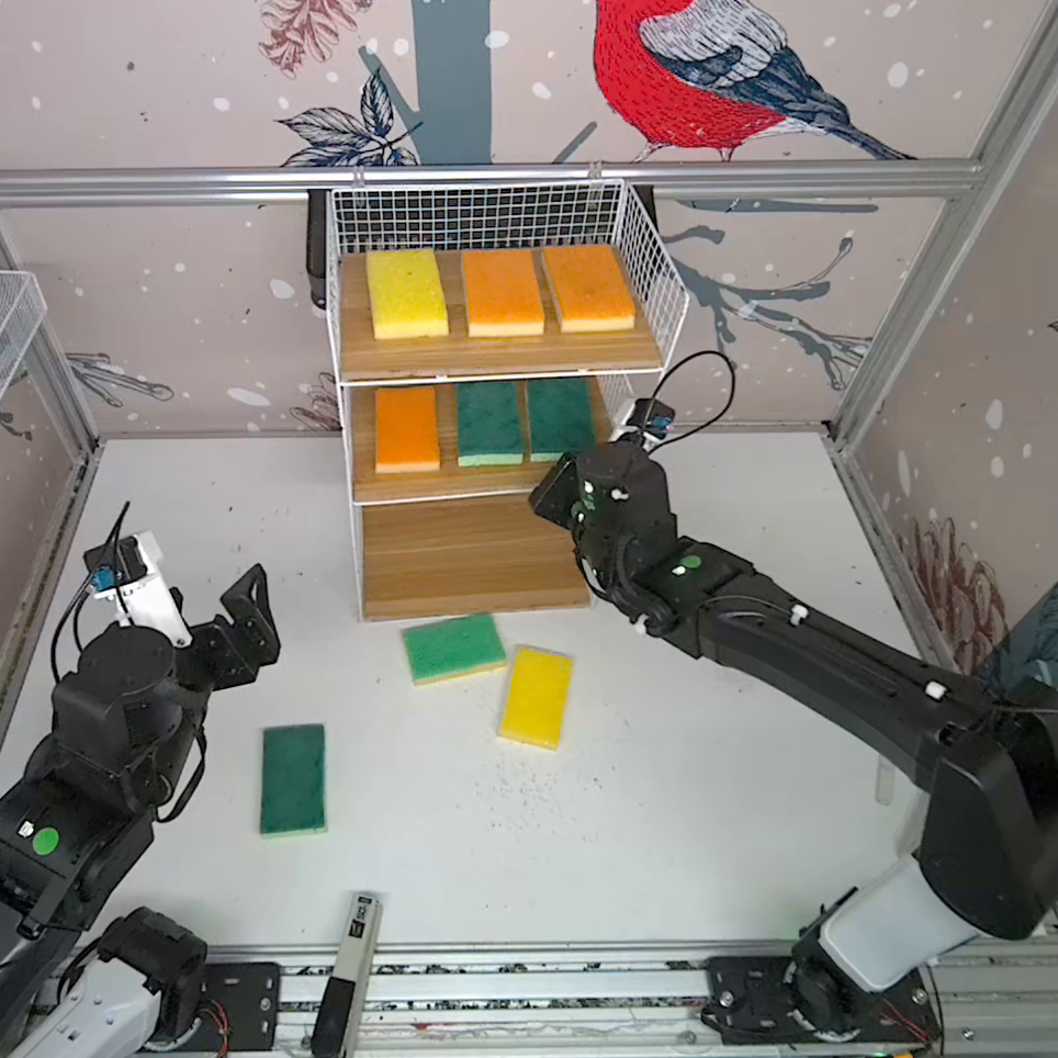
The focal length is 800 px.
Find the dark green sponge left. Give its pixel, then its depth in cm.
(292, 761), 88.7 cm
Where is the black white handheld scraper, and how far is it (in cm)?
(363, 914), 76.7 cm
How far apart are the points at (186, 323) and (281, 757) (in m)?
0.611
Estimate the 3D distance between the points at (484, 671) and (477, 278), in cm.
46.6
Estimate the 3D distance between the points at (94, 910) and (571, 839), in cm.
52.3
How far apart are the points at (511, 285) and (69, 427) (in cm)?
78.1
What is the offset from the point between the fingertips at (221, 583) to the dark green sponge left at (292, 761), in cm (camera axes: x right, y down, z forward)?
3.0, 21.7, 19.4
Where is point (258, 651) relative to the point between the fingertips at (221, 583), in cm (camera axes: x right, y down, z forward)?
4.7, 4.6, -6.8
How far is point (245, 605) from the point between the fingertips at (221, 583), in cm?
9.7
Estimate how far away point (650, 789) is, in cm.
88.6
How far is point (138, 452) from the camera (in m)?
1.241
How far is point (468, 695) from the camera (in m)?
0.958
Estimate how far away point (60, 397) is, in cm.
118.2
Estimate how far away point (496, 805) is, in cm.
87.3
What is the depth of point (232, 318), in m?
1.124
